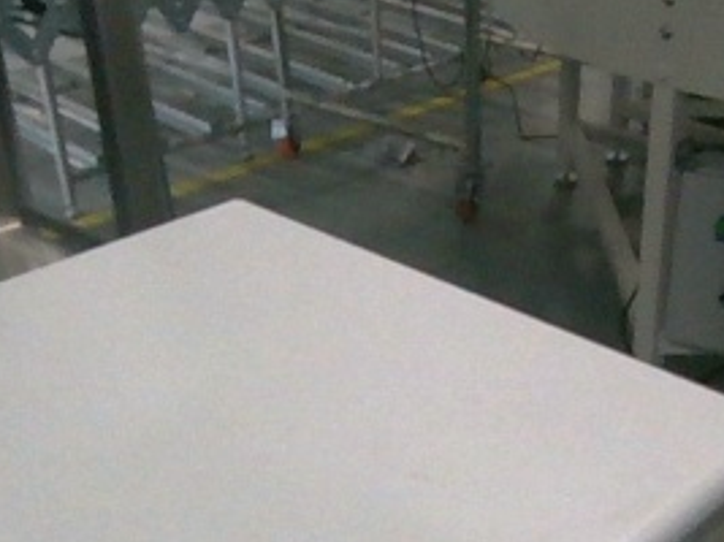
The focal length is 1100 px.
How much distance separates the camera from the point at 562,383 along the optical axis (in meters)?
0.619

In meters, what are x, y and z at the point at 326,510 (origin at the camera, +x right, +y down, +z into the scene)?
(-0.017, 0.117, 0.532)

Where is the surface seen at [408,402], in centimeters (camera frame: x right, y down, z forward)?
(2.6, 7.4, 61.6)

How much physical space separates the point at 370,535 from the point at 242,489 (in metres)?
0.080

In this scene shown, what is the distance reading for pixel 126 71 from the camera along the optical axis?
108.8 centimetres

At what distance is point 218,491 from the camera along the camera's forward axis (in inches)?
22.05

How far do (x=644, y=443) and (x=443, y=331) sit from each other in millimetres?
171

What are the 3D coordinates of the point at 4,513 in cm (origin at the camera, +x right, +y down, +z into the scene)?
(-17.6, 12.1, 56.4)

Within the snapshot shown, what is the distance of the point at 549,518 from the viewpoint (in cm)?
50.9

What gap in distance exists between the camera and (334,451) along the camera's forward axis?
58.0 centimetres

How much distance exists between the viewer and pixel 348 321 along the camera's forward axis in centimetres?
71.6

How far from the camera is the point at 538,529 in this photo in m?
0.501

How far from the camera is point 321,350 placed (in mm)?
682

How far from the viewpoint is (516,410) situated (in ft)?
1.964
